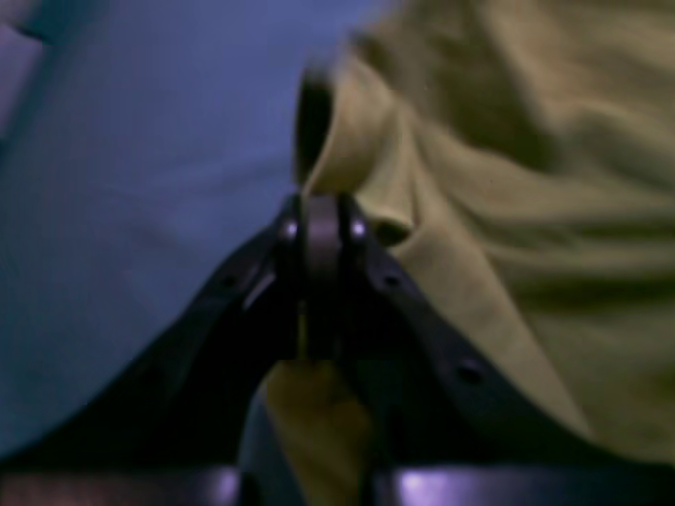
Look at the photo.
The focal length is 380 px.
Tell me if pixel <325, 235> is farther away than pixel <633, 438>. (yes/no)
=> no
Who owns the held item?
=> Can't tell from the photo.
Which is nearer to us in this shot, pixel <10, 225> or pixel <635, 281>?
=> Pixel <635, 281> is closer to the camera.
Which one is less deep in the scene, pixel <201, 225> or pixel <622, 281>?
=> Pixel <622, 281> is the nearer one.
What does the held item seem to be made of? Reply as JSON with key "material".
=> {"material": "fabric"}
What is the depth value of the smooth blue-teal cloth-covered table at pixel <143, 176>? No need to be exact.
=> Somewhere near 28cm.
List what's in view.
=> A dark gripper, a crumpled olive-tan cloth, a blue-grey surface and a pale blurry object in the top-left corner.
